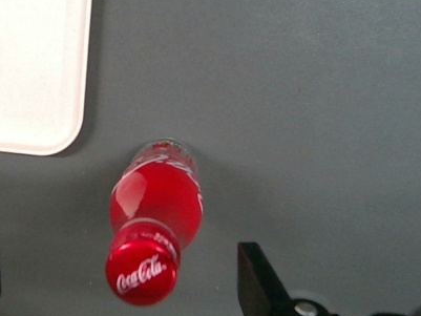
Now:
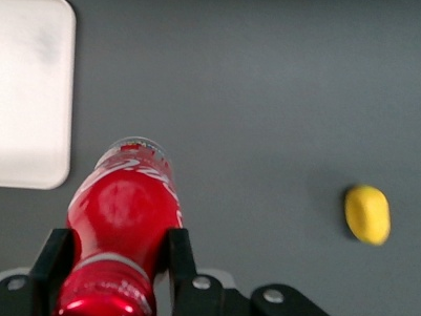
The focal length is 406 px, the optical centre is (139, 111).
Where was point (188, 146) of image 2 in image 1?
[297, 88]
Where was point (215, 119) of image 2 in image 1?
[348, 40]
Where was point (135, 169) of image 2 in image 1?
moved
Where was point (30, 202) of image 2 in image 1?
[20, 178]
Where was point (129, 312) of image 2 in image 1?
moved
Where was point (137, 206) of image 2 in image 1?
moved
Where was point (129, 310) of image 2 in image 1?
moved
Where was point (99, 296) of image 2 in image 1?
moved
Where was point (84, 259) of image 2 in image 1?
moved
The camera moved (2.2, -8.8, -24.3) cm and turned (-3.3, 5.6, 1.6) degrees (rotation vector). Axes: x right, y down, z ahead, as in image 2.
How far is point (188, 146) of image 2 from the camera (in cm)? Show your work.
Match in image 1: (297, 88)
Lens distortion: small
Corrected for the turn = (297, 88) rotated by (3.3, -5.6, -1.6) degrees = (253, 62)
Disparity in y = 62 − 146 = -84 px
Pixels from centre = 62 − 111 = -49 px
Depth = (focal length × move down − pixels from centre × move ahead) ÷ disparity = (406 × (-8.8) − (-49) × (-24.3)) ÷ (-84) = (-3572.8 − 1190.7) ÷ (-84) = -4763.5 ÷ (-84) = 56.7 cm
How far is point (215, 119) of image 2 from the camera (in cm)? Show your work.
Match in image 1: (348, 40)
Lens distortion: small
Corrected for the turn = (348, 40) rotated by (3.3, -5.6, -1.6) degrees = (300, 14)
Disparity in y = 14 − 119 = -105 px
Pixels from centre = 14 − 111 = -97 px
Depth = (focal length × move down − pixels from centre × move ahead) ÷ disparity = (406 × (-8.8) − (-97) × (-24.3)) ÷ (-105) = (-3572.8 − 2357.1) ÷ (-105) = -5929.9 ÷ (-105) = 56.5 cm
